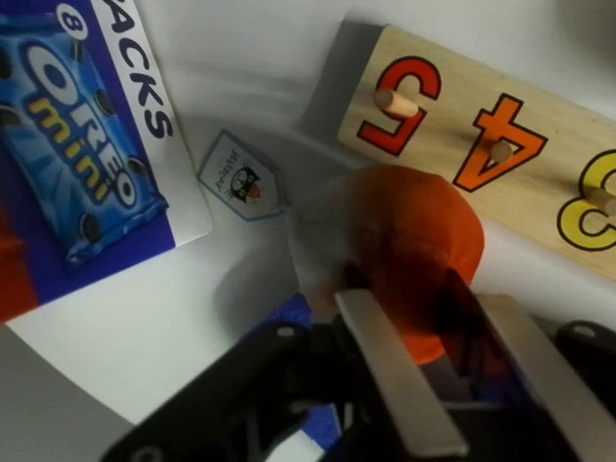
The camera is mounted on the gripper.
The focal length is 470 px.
The camera sees the spot at pixel (39, 60) at a depth of 7 inches.
The camera sees the peach plush toy seen at (425, 205) at a depth of 6 inches.
The camera sees the wooden number board seen at (519, 173) at a depth of 8 inches.
The camera sees the spot at pixel (164, 423) at a depth of 3 inches.
